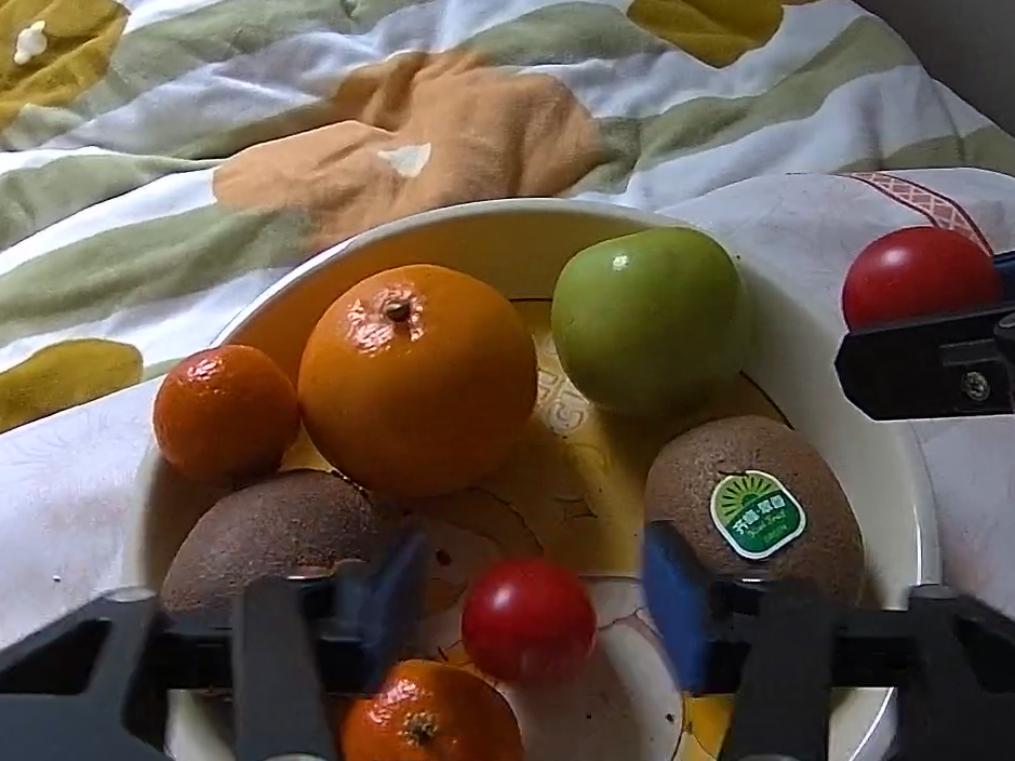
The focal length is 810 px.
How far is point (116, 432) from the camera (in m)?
0.250
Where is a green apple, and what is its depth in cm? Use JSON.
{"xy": [653, 319], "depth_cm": 20.2}
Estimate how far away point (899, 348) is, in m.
0.130
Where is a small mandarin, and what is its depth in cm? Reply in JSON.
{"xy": [226, 411], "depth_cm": 18.6}
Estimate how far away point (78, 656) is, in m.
0.084
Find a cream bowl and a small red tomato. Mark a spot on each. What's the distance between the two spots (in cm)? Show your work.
Cream bowl: pixel (909, 510), depth: about 18.2 cm
Small red tomato: pixel (529, 619), depth: about 17.2 cm
Offset across the image: about 9.6 cm
Depth offset = 18.2 - 17.2 = 1.0 cm
Distance = sqrt(offset across the image^2 + depth offset^2) = sqrt(9.6^2 + 1.0^2) = 9.7 cm
